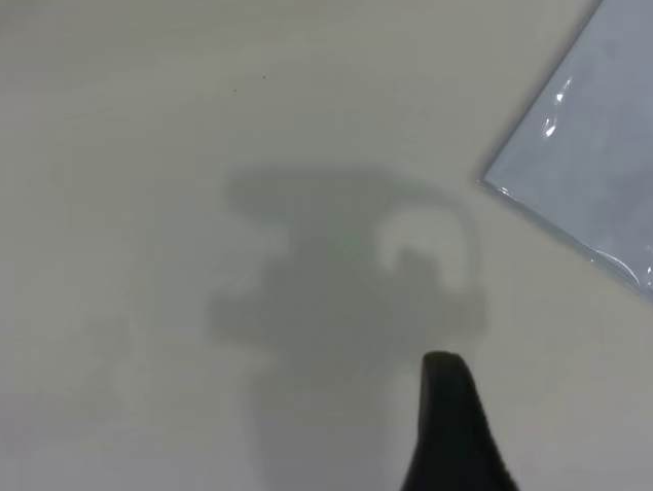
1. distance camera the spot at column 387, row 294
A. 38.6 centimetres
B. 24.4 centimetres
A. 38.6 centimetres
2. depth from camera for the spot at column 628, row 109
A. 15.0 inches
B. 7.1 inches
A. 15.0 inches
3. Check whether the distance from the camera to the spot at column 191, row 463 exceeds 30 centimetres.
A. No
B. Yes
B. Yes
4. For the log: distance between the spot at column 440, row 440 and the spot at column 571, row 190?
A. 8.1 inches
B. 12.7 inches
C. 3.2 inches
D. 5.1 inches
B. 12.7 inches
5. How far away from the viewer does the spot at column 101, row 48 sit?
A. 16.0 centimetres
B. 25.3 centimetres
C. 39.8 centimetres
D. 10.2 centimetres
C. 39.8 centimetres
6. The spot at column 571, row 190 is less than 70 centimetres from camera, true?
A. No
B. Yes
B. Yes
